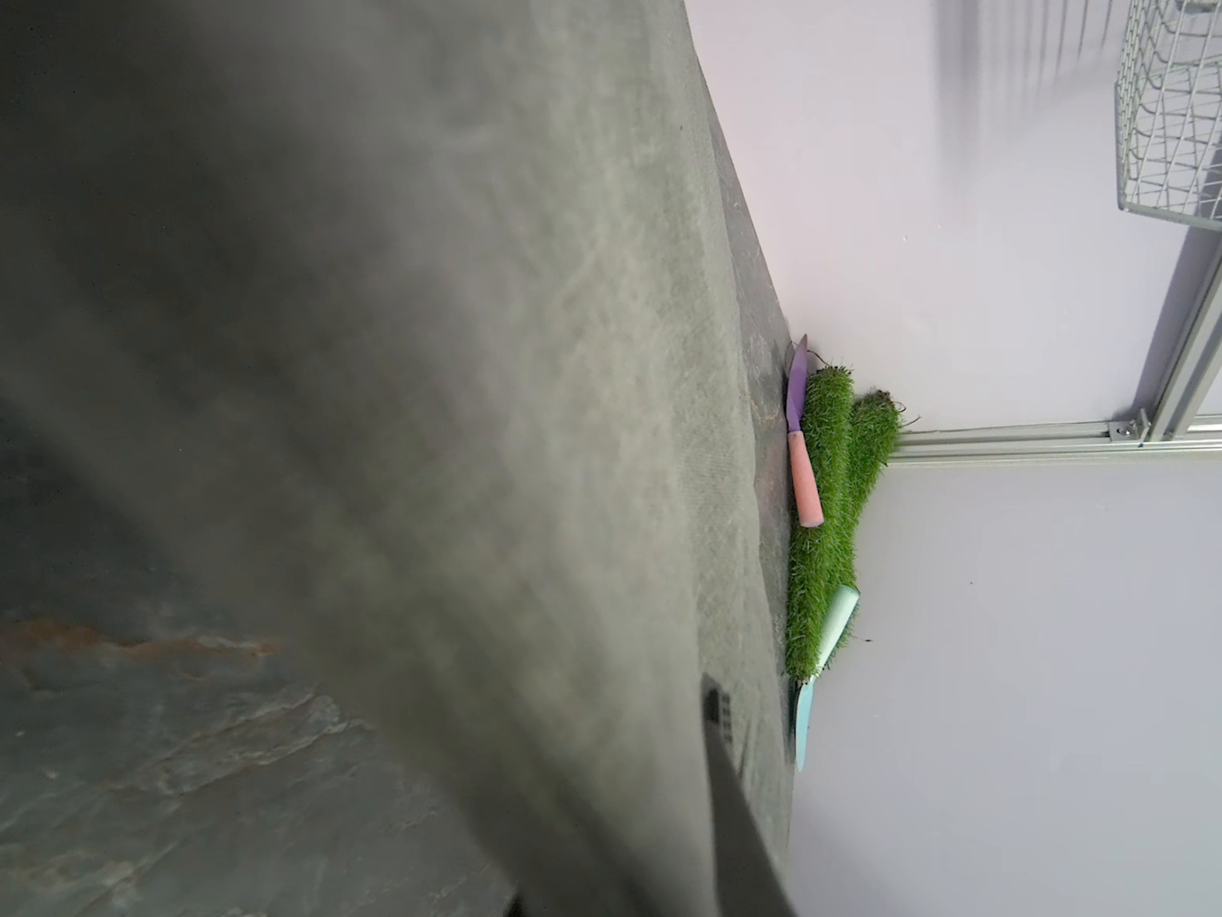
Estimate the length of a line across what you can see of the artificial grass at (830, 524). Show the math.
True span ≈ 37.7 cm
Opposite edges: (801, 681), (855, 397)
Apparent span = √((855 - 801)² + (681 - 397)²) = 289 px
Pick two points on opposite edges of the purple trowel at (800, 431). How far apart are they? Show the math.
True span ≈ 18.5 cm
Opposite edges: (794, 355), (809, 526)
Apparent span = √((809 - 794)² + (526 - 355)²) = 172 px
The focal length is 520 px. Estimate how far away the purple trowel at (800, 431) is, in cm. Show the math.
Depth = focal length · true span / apparent span = 520 · 18.5 / 172 = 55.9 cm
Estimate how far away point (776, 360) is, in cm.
58.3
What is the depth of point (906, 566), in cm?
72.1
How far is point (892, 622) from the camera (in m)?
0.70
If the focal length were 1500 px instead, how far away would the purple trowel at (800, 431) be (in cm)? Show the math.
Depth = focal length · true span / apparent span = 1500 · 18.5 / 172 = 161.3 cm
